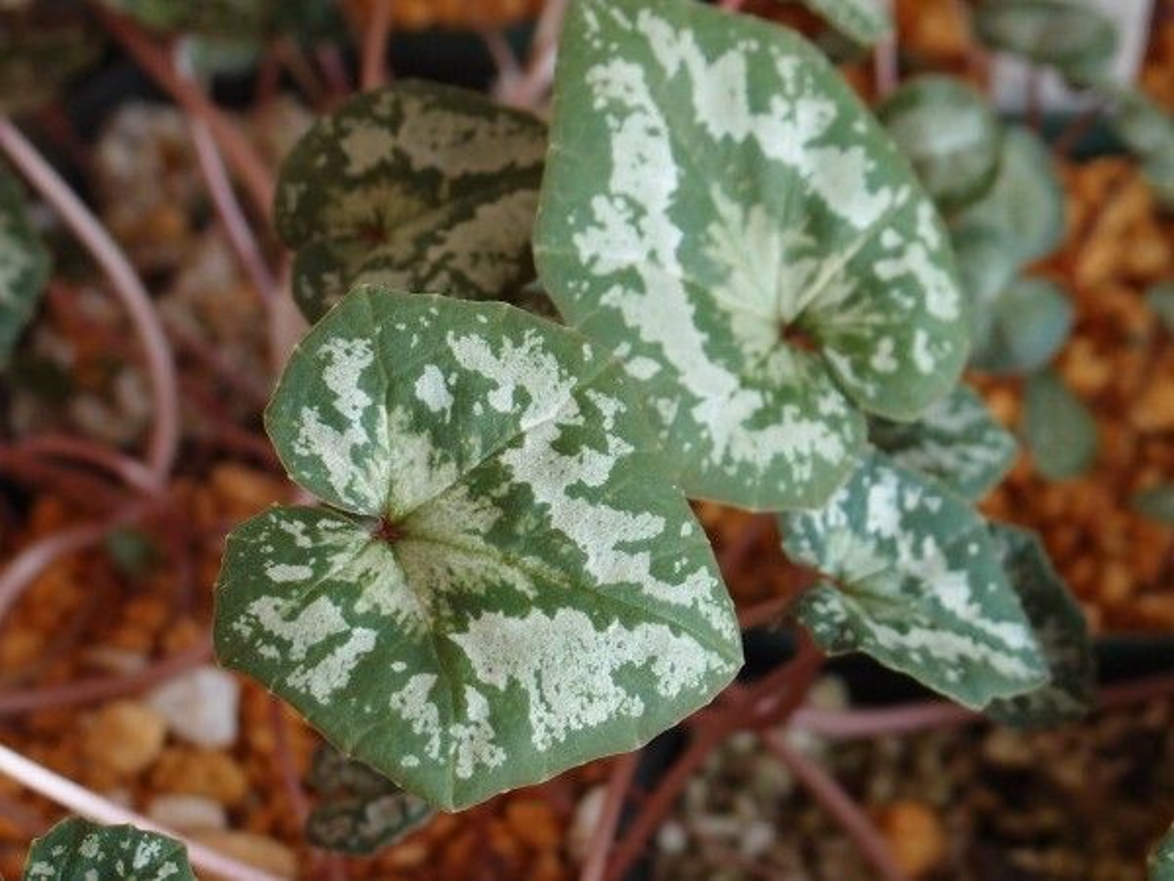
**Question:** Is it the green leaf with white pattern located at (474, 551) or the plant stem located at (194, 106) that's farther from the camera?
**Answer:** the plant stem

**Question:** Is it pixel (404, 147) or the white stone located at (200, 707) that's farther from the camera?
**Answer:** the white stone located at (200, 707)

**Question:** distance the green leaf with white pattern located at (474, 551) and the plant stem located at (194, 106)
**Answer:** 10.0 cm

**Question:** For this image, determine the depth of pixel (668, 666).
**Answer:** 18.7 cm

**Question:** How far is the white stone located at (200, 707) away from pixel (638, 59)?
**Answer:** 10.7 cm

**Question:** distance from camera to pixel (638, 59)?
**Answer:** 20.5 cm

